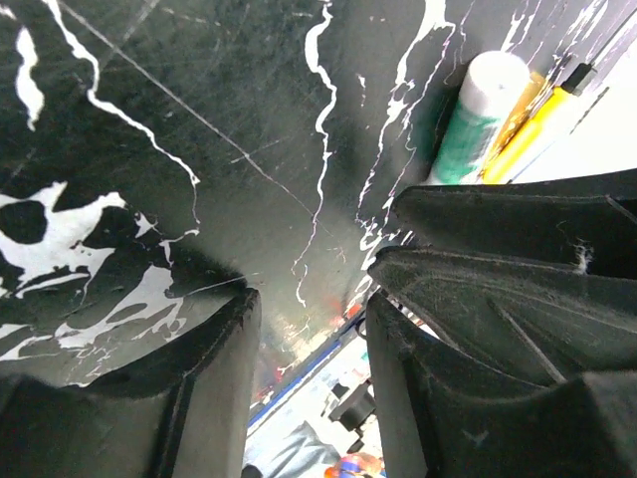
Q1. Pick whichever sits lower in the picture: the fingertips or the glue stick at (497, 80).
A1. The fingertips are lower in the picture.

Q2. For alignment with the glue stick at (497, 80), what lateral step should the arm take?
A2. To line the gripper up with the glue stick at (497, 80), it needs to move 6.3 centimetres to the right.

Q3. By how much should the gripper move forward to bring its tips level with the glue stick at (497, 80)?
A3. To be level with the glue stick at (497, 80), the gripper must still advance 5.3 centimetres.

